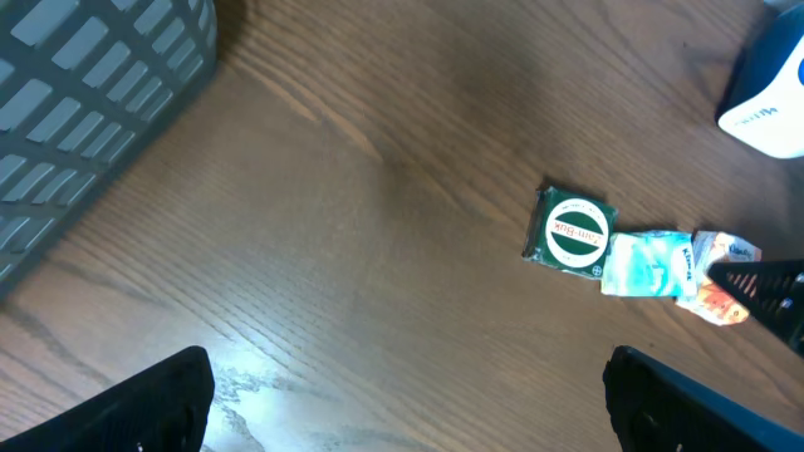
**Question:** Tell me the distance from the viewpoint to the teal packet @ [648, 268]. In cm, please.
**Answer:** 33.2 centimeters

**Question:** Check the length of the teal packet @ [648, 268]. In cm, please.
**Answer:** 7.4 centimeters

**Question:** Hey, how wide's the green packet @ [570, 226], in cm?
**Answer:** 6.4 centimeters

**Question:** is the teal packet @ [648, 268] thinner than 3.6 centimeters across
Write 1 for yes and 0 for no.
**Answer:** 0

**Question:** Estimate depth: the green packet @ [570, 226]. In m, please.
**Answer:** 0.331 meters

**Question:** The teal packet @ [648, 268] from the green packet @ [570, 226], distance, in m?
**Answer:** 0.073 meters

